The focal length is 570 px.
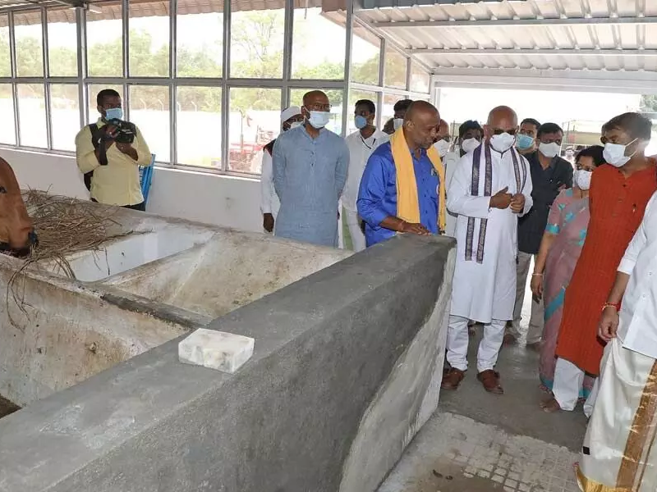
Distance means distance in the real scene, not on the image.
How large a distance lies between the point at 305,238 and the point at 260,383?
2.51 metres

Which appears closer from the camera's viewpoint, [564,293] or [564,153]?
[564,293]

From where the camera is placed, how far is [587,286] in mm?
3065

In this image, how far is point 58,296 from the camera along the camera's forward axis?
2.48 meters

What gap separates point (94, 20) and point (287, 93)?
12.1 ft

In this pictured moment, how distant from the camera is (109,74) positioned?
8543 millimetres

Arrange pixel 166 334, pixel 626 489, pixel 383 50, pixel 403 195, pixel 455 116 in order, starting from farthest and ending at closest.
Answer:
1. pixel 455 116
2. pixel 383 50
3. pixel 403 195
4. pixel 626 489
5. pixel 166 334

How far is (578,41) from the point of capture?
670 centimetres

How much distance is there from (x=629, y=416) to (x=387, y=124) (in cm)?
389

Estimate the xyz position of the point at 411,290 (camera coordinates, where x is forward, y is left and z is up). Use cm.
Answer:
(243, -35, -19)

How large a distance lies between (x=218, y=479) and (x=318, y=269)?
1817 millimetres

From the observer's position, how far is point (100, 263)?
3416 mm

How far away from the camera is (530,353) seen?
4262 mm

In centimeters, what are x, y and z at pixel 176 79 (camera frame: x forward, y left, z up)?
(783, 208, 229)

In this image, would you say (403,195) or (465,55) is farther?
(465,55)

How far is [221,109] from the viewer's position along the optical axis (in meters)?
7.65

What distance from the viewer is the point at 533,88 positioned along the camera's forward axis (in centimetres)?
805

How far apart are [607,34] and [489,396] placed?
4713mm

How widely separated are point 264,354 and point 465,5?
554 centimetres

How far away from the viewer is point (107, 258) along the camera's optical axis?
3.44m

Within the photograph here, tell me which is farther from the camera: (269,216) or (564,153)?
(564,153)

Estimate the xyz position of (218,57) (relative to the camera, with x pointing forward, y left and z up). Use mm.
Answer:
(7525, 1453, 2477)

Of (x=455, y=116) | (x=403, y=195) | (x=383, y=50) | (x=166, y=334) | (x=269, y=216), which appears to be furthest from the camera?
(x=455, y=116)
